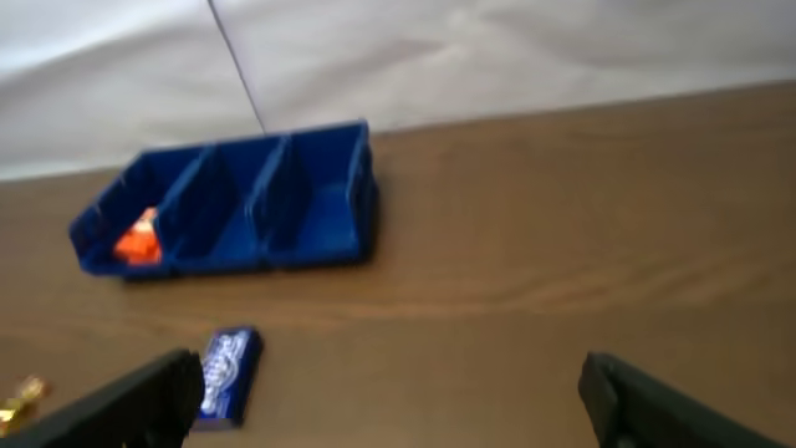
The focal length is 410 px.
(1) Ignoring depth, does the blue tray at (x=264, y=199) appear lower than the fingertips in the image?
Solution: no
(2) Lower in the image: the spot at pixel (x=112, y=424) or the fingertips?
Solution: the spot at pixel (x=112, y=424)
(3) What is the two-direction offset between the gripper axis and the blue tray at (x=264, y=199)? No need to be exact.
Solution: left by 0.13 metres and down by 0.09 metres
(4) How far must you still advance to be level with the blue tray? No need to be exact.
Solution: about 0.28 metres
